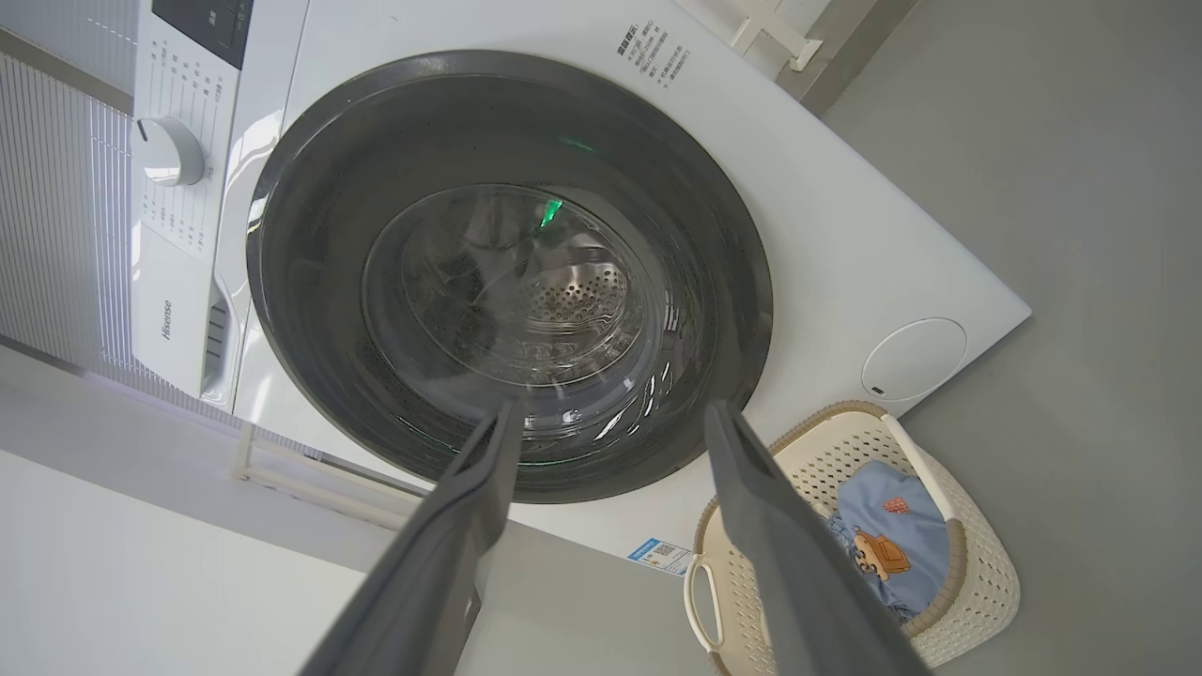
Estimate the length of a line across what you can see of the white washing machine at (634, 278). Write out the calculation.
Physical size ≈ 82.1 cm
Edges: (132, 278), (995, 278)
Size in the image = 995 − 132 = 863 px
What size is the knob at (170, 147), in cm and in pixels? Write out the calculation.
Physical size ≈ 5.3 cm
Edges: (167, 117), (174, 185)
Size in the image = √((174 − 167)² + (185 − 117)²) = 68 px
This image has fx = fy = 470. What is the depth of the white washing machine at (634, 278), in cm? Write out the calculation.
Depth = focal length × physical size ÷ size in the image = 470 × 82.1 ÷ 863 = 44.7 cm
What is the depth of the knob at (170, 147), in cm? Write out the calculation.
Depth = focal length × physical size ÷ size in the image = 470 × 5.3 ÷ 68 = 36.6 cm
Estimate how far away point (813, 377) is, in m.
0.495
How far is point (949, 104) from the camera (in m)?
0.717
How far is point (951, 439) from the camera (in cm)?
48.9
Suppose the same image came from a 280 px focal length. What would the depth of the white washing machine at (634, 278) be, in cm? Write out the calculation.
Depth = focal length × physical size ÷ size in the image = 280 × 82.1 ÷ 863 = 26.6 cm
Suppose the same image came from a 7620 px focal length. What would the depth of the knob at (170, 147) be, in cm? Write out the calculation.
Depth = focal length × physical size ÷ size in the image = 7620 × 5.3 ÷ 68 = 593.9 cm
